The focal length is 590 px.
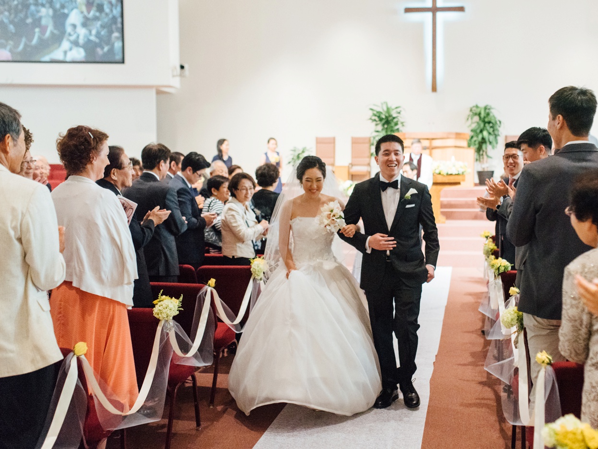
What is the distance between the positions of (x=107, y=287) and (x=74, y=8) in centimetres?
1094

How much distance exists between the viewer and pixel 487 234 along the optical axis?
5.90 meters

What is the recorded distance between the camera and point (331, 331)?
11.8 feet

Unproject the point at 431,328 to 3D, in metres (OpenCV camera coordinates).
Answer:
(1.28, 1.01, 5.73)

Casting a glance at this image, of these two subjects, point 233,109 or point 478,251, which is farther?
point 233,109

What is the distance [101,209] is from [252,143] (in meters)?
12.2

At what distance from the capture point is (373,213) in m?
3.80

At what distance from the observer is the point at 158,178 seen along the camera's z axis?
4.39 m

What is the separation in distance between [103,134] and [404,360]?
2.24 m

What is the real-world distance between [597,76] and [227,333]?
41.0ft

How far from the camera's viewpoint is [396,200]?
150 inches

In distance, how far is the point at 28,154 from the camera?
3671mm

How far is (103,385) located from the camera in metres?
2.74

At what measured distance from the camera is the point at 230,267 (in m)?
4.41

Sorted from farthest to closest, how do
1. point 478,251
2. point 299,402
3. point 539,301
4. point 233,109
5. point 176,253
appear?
point 233,109 → point 478,251 → point 176,253 → point 299,402 → point 539,301

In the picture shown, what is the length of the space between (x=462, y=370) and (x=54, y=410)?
319cm

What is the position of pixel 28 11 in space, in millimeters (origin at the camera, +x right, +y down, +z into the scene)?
(-5445, -4289, 11891)

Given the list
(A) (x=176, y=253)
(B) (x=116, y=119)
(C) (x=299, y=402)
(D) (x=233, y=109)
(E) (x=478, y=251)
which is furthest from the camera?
(D) (x=233, y=109)

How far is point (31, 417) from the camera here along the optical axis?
2222mm

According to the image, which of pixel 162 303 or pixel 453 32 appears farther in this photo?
pixel 453 32

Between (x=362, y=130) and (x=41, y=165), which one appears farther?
(x=362, y=130)

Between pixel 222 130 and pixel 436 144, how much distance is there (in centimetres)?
545

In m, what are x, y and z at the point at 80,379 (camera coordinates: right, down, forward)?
(-0.90, 0.64, 2.44)
